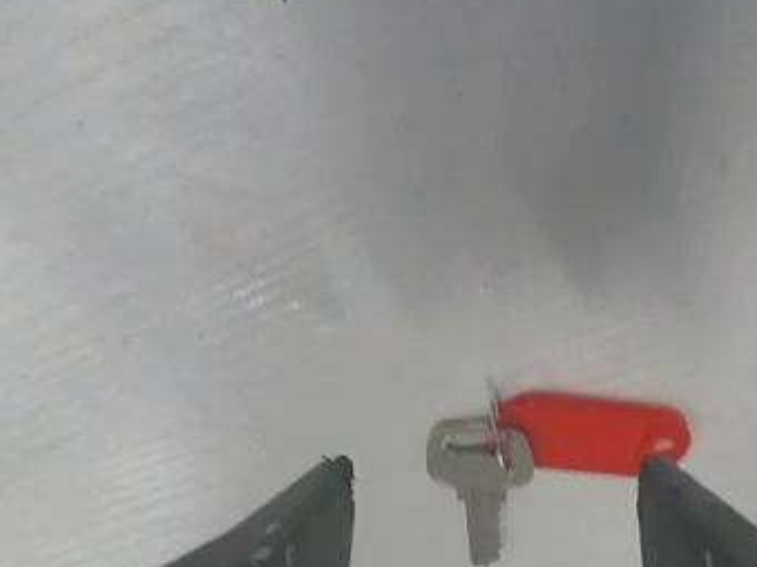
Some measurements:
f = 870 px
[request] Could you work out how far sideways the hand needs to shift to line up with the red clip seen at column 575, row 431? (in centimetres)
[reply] right 1.8 centimetres
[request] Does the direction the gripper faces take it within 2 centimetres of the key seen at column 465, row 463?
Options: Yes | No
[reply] No
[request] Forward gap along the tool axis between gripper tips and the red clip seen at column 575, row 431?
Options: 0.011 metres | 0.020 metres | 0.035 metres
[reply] 0.035 metres
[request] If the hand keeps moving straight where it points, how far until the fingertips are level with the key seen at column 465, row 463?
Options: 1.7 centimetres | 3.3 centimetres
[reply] 3.3 centimetres
